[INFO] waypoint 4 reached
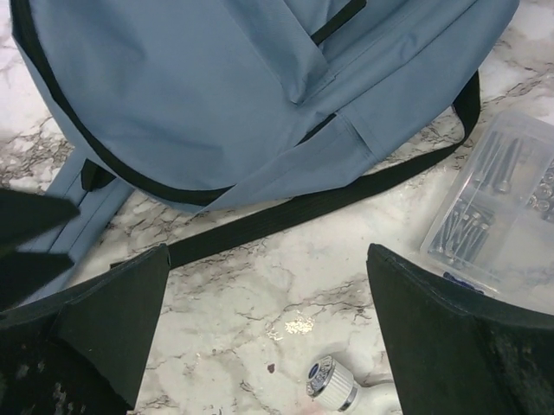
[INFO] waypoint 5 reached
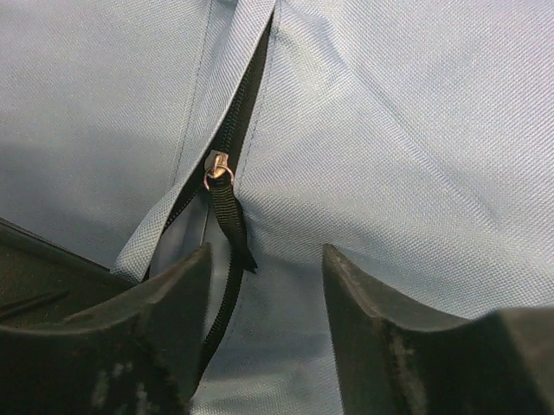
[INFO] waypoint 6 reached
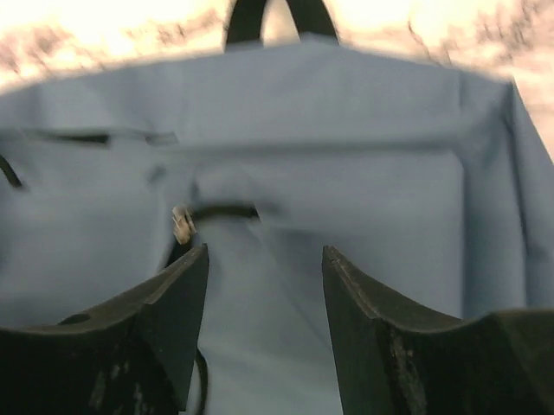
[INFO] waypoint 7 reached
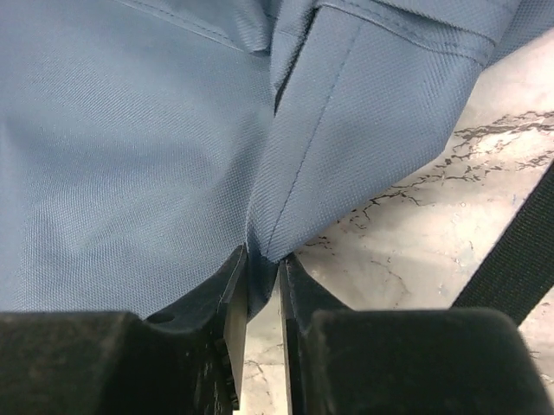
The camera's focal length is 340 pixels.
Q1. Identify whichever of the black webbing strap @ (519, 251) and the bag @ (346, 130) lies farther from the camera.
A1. black webbing strap

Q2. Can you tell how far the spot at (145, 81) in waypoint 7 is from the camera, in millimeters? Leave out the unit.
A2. 160

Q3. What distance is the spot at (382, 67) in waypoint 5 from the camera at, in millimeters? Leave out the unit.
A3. 160

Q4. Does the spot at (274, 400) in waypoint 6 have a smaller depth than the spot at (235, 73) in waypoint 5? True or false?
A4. false

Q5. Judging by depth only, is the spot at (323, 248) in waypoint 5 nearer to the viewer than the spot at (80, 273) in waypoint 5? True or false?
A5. false

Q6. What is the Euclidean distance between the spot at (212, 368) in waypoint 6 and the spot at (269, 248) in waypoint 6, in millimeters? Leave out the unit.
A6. 83

